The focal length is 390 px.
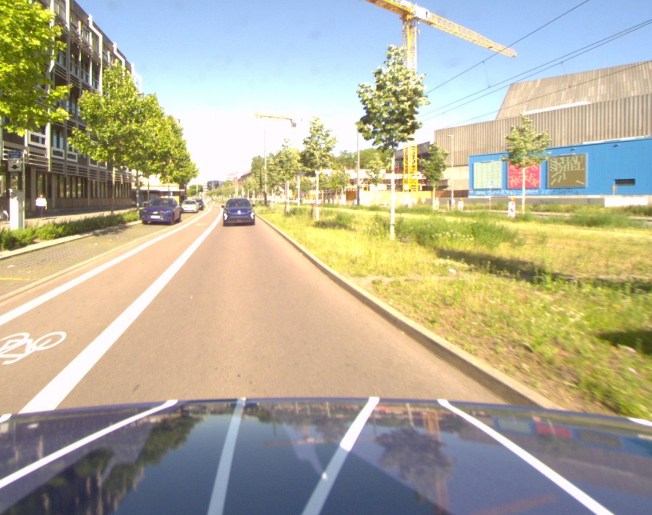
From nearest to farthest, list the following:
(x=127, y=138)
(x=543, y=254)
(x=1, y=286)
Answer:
(x=1, y=286)
(x=543, y=254)
(x=127, y=138)

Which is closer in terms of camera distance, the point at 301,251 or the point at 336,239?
the point at 301,251

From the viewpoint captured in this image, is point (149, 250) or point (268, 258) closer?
point (268, 258)

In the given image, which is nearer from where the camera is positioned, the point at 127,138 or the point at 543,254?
the point at 543,254

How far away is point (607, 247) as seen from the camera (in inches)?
507

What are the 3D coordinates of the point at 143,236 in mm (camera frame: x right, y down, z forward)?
(-8066, -831, 16050)

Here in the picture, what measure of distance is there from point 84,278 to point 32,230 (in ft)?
24.7

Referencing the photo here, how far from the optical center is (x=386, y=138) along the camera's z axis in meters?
12.3

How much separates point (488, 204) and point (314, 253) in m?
42.5

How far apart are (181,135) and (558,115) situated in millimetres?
70117

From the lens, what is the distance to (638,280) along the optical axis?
8.56 m

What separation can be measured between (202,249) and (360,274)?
249 inches

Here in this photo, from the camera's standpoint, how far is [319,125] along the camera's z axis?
2182 cm

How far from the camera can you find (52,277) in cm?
779

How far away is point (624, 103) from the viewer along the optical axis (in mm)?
71698

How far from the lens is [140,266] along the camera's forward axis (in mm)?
9353

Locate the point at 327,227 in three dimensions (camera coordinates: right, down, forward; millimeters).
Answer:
(-63, -1381, 18110)

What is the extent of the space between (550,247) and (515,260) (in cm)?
338

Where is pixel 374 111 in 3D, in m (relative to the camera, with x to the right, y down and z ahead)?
(1.37, -4.35, 11.80)

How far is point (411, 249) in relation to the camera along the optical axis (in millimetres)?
11388

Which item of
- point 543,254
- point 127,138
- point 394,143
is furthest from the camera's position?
point 127,138

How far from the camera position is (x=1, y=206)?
19.1 meters

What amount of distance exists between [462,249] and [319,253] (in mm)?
3774
